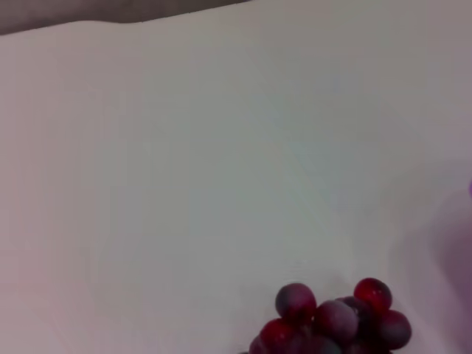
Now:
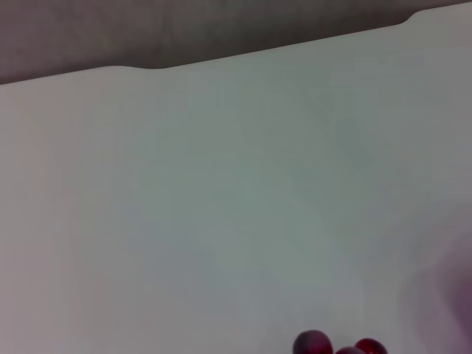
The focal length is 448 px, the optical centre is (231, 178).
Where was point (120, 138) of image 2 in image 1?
[92, 98]
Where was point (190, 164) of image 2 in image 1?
[168, 124]
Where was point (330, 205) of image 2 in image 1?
[316, 164]
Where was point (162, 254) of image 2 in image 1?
[140, 220]
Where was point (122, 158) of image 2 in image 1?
[95, 120]
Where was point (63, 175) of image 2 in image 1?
[31, 140]
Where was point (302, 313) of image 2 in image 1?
[288, 277]
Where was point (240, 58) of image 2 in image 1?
[220, 10]
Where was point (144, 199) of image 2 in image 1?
[119, 163]
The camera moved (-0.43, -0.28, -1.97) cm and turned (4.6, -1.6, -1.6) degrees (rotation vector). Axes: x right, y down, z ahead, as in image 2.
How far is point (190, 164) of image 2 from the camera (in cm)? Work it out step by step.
Match in image 1: (168, 124)
Lens distortion: small
Corrected for the turn = (168, 124) rotated by (-4.6, 1.6, 1.6) degrees = (182, 159)
Shift in x = 182 - 190 = -8 px, too small to triangulate
Estimated depth ≈ 38.4 cm
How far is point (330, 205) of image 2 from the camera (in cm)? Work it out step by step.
Match in image 1: (316, 164)
Lens distortion: small
Corrected for the turn = (316, 164) rotated by (-4.6, 1.6, 1.6) degrees = (329, 203)
Shift in y = 203 - 205 = -2 px, too small to triangulate
Estimated depth ≈ 34.5 cm
